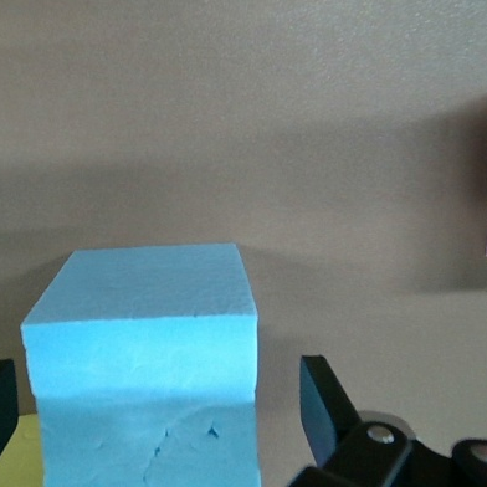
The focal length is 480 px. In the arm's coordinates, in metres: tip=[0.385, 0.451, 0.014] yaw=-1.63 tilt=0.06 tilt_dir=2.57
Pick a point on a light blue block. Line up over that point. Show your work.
Light blue block: at (144, 369)
Spot straight below the gripper: (158, 365)
Error right in the picture ≈ 0.001 m
Error up in the picture ≈ 0.024 m
Picture right, in the arm's axes = (cos(yaw), sin(yaw)) = (cos(-1.63), sin(-1.63)) = (-0.059, -0.998)
Picture up, in the arm's axes = (-sin(yaw), cos(yaw)) = (0.998, -0.059)
Move = error right × picture right + error up × picture up = 0.001 × (-0.059, -0.998) + 0.024 × (0.998, -0.059) = (0.024, -0.002) m
New position = tip + move = (0.385, 0.451) + (0.024, -0.002) = (0.409, 0.449) m
Distance to move = √(0.024² + (-0.002)²) = 0.024 m
Lined up already (within 0.02 m)? 0.024 ≥ 0.02, so no
